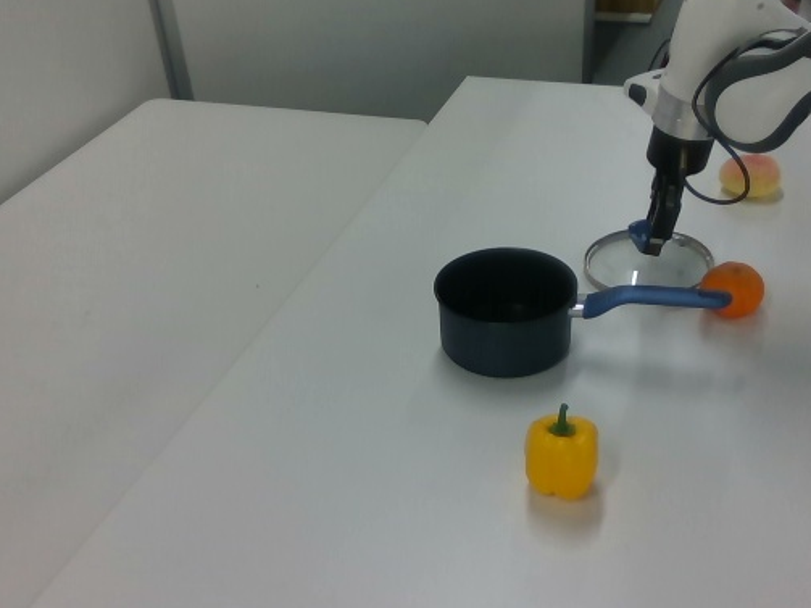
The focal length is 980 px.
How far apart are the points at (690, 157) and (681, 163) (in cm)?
1.4
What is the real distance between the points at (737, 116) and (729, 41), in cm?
11.4
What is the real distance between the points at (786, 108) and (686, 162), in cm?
20.5
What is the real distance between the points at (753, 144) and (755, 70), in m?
0.076
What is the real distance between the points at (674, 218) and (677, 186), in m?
0.040
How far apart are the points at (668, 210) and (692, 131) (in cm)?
10.1
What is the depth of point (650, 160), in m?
1.208
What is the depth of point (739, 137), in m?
1.017
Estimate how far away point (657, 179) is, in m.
1.228
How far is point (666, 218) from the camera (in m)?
1.208
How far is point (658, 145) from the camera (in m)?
1.186
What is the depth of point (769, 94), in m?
0.978
